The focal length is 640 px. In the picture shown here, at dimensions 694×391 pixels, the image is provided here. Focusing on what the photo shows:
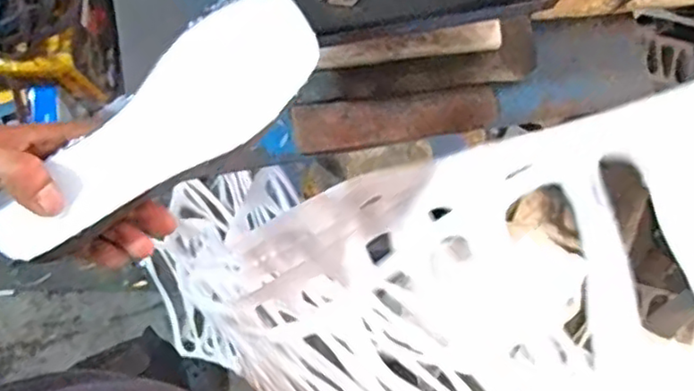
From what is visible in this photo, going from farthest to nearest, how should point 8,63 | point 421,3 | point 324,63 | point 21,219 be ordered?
point 8,63 → point 324,63 → point 421,3 → point 21,219

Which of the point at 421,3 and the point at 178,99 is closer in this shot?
the point at 178,99

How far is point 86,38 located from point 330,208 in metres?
0.837

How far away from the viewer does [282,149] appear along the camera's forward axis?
0.601m

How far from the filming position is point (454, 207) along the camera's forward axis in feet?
1.550

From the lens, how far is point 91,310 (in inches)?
51.67

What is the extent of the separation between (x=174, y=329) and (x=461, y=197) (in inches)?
37.56

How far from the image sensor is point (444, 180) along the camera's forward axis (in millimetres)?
485

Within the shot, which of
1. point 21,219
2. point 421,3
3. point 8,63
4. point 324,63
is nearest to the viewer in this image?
point 21,219

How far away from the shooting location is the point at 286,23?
15.64 inches

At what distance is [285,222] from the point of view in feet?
1.872

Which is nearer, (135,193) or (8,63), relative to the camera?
(135,193)

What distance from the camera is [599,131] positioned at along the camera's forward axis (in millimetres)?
427

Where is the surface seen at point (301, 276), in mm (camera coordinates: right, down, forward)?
(-40, 73, 574)

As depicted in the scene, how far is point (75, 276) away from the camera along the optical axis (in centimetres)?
131.7

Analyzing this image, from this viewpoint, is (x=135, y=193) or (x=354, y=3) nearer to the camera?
(x=135, y=193)

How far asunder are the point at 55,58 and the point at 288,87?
3.084ft

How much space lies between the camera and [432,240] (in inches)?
19.03

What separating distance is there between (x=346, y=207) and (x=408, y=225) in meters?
0.058

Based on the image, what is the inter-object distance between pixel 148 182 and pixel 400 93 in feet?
0.950

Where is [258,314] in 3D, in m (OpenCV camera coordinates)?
(-0.082, 0.112, 0.603)

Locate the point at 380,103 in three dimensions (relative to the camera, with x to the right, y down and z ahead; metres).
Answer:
(0.031, -0.086, 0.600)

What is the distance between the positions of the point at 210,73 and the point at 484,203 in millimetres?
209
